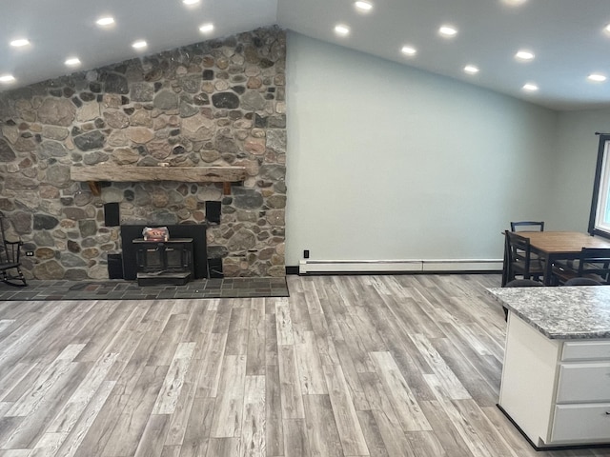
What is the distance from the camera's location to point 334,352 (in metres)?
4.10

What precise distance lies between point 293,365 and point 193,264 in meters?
2.59

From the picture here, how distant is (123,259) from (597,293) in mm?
5094

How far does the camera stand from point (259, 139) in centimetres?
582

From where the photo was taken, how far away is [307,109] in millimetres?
5941

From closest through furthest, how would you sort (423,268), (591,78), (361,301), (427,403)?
(427,403)
(591,78)
(361,301)
(423,268)

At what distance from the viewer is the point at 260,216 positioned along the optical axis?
6.01 m

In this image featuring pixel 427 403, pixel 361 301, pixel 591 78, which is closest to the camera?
pixel 427 403

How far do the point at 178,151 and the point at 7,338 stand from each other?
272cm

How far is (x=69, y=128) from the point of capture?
18.3 ft

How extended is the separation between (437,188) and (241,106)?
2.79 meters

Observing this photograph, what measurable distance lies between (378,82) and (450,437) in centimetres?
435

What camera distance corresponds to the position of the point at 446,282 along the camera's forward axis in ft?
20.1

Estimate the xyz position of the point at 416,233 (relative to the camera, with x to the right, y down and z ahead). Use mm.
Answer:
(1522, 71, 6367)

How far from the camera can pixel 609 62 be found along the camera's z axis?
367cm

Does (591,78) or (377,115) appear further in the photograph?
(377,115)

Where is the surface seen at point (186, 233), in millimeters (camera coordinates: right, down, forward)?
(-1507, 67, 5949)

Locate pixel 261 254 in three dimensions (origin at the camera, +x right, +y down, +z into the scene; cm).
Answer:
(-56, 34, 610)

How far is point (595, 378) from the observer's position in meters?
2.75

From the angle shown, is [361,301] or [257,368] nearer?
[257,368]

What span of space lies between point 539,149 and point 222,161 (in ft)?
13.9

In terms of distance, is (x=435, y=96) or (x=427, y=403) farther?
(x=435, y=96)

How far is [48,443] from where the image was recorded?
9.41ft
